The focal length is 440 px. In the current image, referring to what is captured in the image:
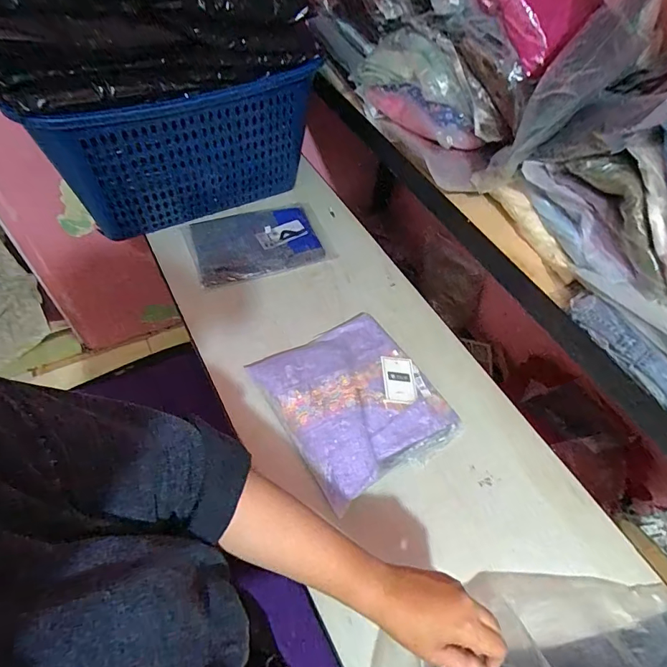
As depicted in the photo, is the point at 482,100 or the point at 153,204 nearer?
the point at 482,100

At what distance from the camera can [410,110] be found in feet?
2.673

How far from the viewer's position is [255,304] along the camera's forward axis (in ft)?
2.847

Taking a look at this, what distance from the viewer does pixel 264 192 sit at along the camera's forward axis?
3.295 ft

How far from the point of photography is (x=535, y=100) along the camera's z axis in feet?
1.868

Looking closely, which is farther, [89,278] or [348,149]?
[89,278]

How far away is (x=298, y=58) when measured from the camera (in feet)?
2.574

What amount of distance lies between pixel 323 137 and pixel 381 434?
0.788 metres

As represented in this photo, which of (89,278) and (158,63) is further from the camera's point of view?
(89,278)

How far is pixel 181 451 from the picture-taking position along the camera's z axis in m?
0.367

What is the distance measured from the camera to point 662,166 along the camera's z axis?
1.855 ft

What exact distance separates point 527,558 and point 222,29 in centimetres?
92.1

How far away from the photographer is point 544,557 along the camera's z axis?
2.073ft

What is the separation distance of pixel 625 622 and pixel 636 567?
96 mm

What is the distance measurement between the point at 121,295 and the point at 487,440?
1.217 m

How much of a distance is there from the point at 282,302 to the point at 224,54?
1.409ft

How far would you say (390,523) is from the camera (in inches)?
25.18

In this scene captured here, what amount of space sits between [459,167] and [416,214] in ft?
1.853

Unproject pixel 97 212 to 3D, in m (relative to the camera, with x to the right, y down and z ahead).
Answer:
(-0.456, -0.234, 0.847)

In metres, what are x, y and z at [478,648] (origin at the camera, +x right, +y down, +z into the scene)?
(0.132, 0.288, 0.401)

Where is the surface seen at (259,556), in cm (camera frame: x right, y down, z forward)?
(-6.9, 20.7, 40.6)

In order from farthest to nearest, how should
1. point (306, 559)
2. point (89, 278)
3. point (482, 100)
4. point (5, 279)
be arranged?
point (5, 279)
point (89, 278)
point (482, 100)
point (306, 559)

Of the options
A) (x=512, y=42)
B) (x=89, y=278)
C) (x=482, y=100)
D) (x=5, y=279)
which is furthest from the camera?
(x=5, y=279)
